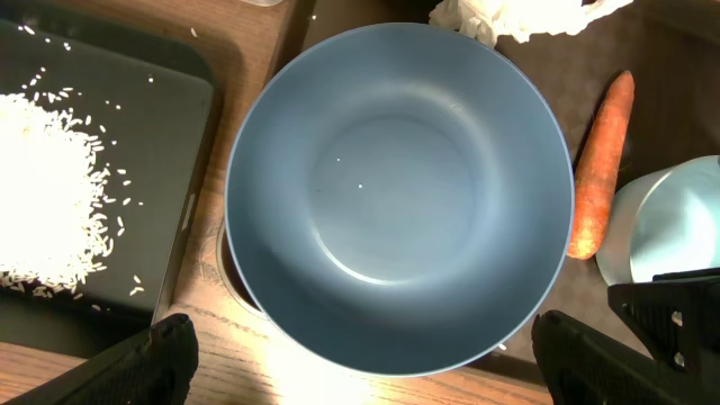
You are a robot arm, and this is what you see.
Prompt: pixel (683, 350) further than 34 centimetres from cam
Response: no

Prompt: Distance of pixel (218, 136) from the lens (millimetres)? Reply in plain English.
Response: The estimated depth of pixel (218, 136) from the camera is 244 millimetres.

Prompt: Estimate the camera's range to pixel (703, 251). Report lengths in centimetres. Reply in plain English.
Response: The distance from the camera to pixel (703, 251) is 27.6 centimetres.

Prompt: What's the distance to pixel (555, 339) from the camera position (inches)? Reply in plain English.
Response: Along the camera's viewing axis, pixel (555, 339) is 3.4 inches out.

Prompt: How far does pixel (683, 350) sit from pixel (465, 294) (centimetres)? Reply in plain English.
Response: The distance separating pixel (465, 294) and pixel (683, 350) is roughly 11.2 centimetres.

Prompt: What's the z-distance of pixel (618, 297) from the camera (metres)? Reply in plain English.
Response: Pixel (618, 297) has a depth from the camera of 0.223 metres.

